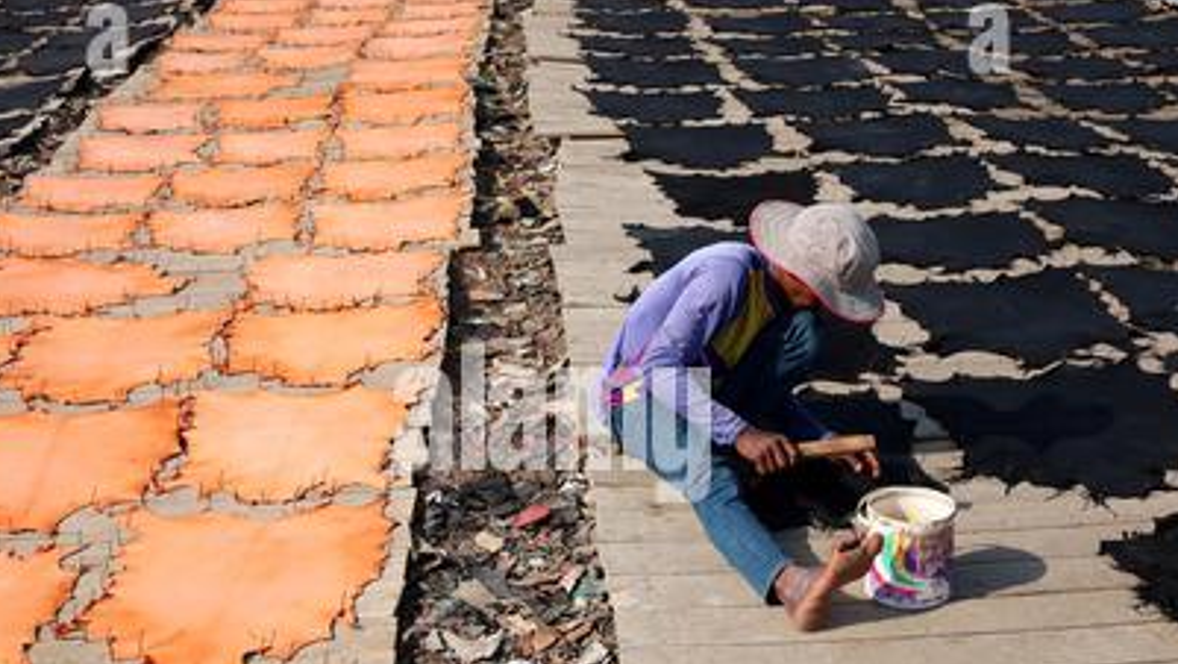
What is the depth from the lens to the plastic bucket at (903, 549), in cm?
341.0
